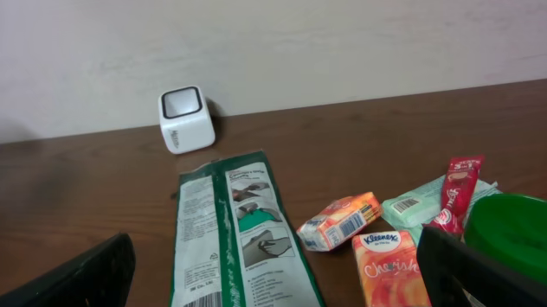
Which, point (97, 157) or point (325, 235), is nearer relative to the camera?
point (325, 235)

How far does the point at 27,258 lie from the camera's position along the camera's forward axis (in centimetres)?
34.6

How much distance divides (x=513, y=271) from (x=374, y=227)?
0.833ft

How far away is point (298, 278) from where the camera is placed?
25.0 centimetres

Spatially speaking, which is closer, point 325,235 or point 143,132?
point 325,235

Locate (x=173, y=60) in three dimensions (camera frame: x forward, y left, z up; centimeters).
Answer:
(58.1, 20.8, 19.3)

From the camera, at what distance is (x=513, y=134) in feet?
1.368

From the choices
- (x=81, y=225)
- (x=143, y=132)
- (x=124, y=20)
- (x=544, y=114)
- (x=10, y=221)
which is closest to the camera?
(x=81, y=225)

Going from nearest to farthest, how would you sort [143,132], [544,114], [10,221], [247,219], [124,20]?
1. [247,219]
2. [10,221]
3. [544,114]
4. [124,20]
5. [143,132]

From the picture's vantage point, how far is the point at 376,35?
1.747 ft

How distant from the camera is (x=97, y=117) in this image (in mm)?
662

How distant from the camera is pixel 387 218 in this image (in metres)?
0.307

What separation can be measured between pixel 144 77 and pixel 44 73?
22.8 centimetres

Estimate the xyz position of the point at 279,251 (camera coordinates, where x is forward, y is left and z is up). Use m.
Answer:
(0.276, -0.006, -0.096)

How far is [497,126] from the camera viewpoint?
44.2 centimetres

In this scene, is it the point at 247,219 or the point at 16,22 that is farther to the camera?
the point at 16,22

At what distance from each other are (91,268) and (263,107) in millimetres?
568

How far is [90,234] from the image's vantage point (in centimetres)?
36.5

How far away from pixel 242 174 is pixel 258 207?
0.266 ft

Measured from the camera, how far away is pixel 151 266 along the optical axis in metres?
0.306

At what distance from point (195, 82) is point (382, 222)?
0.471 m

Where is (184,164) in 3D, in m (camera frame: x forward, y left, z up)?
(0.484, 0.153, -0.019)

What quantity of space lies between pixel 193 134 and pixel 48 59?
389mm
